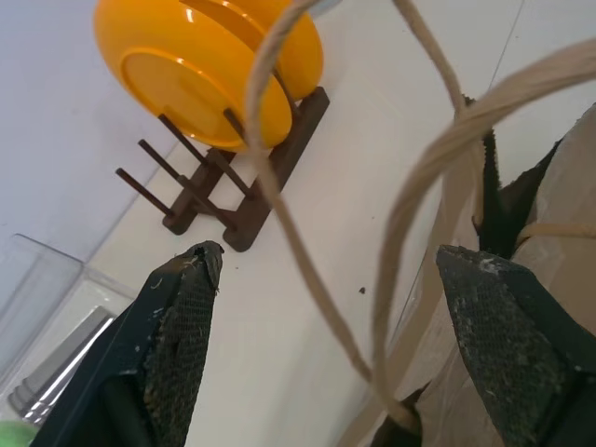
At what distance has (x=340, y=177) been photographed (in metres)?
0.35

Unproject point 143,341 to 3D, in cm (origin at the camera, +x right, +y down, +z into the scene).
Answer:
(-2.6, 2.0, 6.2)

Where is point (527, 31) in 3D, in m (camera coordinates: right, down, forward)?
(0.213, -0.181, 0.336)

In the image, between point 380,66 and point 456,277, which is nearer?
point 456,277

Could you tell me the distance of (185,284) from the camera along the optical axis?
78 millimetres

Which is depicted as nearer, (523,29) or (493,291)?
(493,291)

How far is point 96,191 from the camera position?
457mm

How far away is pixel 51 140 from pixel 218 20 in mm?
251

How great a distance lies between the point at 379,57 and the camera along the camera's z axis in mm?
421

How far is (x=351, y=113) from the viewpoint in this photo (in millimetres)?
396

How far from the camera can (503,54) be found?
13.23 inches

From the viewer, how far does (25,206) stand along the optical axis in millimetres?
407

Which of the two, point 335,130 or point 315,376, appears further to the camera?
point 335,130

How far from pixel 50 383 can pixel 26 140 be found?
259mm

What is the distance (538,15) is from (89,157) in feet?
1.65

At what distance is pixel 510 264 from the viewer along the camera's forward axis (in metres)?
0.08

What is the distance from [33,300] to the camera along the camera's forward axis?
1.408 feet

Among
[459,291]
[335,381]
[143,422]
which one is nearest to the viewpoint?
[143,422]

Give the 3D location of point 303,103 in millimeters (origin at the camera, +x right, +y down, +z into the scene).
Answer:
(6, -133, 399)

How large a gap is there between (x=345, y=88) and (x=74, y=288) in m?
0.41

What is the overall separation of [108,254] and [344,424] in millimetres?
368

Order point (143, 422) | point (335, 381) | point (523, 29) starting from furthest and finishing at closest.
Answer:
point (523, 29)
point (335, 381)
point (143, 422)

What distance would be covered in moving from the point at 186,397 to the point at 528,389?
6.6 cm
